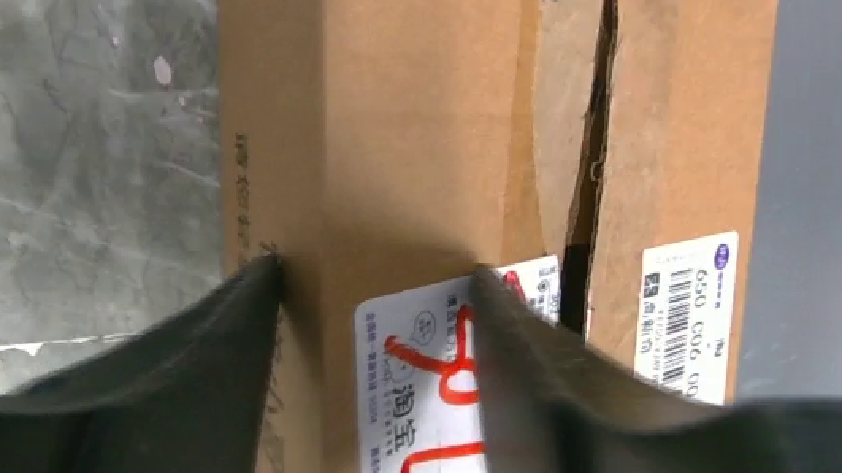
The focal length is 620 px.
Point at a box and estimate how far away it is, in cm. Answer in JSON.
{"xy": [454, 92], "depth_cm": 13.5}
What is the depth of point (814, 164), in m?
0.375
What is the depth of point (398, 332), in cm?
13.7
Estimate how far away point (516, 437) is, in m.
0.086
